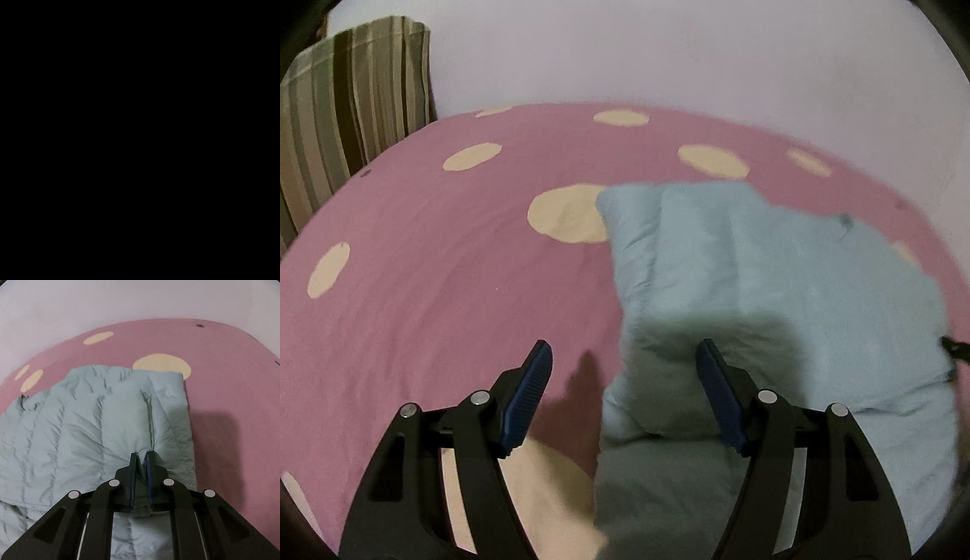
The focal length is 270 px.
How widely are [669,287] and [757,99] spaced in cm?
61.9

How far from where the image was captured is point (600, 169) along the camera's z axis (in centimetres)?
31.1

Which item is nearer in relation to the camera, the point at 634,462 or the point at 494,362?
the point at 634,462

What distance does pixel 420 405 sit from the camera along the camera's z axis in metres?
0.120

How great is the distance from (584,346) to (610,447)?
0.222 feet

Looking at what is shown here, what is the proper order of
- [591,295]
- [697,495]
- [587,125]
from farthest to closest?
1. [587,125]
2. [591,295]
3. [697,495]

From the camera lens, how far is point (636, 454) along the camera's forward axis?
0.351 feet

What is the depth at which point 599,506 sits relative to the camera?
87 mm

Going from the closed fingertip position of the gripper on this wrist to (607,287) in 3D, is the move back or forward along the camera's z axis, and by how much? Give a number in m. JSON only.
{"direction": "forward", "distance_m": 0.065}

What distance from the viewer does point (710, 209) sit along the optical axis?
0.206m

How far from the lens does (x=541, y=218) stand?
0.245 meters

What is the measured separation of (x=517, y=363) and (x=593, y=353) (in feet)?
0.163

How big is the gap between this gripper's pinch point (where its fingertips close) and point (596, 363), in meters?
0.036

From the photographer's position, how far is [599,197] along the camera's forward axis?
214 millimetres

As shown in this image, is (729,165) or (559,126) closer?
(729,165)

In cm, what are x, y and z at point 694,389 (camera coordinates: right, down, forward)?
(3.4, 5.4, 12.2)

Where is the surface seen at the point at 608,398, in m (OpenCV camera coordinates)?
(-0.009, 0.061, 0.128)

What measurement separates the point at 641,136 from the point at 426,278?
0.373m

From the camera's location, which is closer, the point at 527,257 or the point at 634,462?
the point at 634,462

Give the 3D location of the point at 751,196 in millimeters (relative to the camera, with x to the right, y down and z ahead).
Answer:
(134, -90, 251)

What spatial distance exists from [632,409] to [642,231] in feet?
0.384

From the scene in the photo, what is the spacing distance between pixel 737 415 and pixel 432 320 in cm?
20.4

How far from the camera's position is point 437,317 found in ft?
0.541

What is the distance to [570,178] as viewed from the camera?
29.6 cm

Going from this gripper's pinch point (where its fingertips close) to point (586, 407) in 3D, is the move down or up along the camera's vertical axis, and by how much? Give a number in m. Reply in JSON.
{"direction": "down", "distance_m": 0.037}

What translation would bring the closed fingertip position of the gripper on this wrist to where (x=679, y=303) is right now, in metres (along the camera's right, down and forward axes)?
(0.030, -0.022, 0.015)

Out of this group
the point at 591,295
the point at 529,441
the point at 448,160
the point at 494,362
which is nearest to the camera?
the point at 529,441
